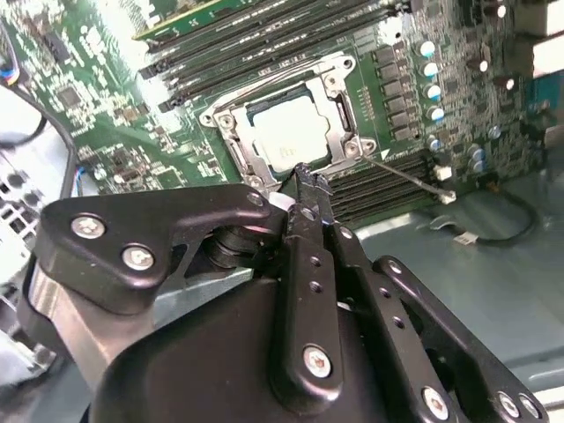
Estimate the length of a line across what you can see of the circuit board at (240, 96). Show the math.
Real size ≈ 30.9 cm
Opposite edges: (36, 96), (523, 96)
Size in pixels = 523 − 36 = 487 px
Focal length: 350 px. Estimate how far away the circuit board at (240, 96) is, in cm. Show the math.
Distance from the camera = focal length × real size ÷ size in pixels = 350 × 30.9 ÷ 487 = 22.2 cm
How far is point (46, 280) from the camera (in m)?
0.07
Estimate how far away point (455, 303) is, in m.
0.19
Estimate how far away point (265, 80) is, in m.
0.21
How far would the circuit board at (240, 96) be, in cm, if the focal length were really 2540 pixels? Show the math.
Distance from the camera = focal length × real size ÷ size in pixels = 2540 × 30.9 ÷ 487 = 161.2 cm
